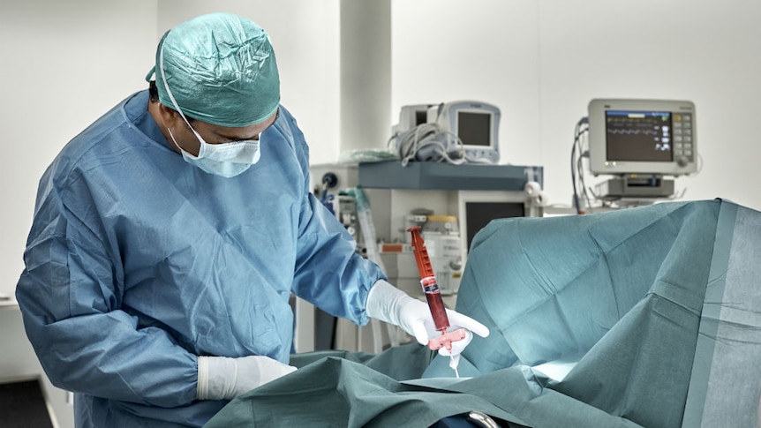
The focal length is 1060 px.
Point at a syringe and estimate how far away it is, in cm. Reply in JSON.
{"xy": [433, 296], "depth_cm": 165.8}
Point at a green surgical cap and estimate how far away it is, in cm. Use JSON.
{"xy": [219, 71], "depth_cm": 161.8}
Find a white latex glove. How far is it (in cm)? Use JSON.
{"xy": [418, 317], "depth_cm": 176.6}
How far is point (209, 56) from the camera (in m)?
1.62
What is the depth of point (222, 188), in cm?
172.3
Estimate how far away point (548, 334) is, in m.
1.66
